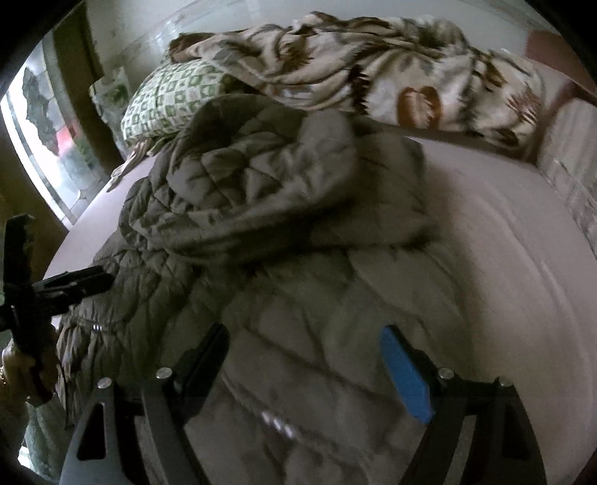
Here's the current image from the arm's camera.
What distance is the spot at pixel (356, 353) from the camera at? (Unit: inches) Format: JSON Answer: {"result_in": 5.9}
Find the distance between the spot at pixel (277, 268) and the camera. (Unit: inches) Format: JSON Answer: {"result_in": 8.3}
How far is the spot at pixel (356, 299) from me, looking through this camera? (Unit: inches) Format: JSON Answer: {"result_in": 7.0}
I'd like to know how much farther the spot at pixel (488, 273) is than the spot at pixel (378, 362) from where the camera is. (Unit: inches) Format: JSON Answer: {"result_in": 2.5}
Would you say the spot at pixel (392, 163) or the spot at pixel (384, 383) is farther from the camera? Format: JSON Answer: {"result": "spot at pixel (392, 163)"}
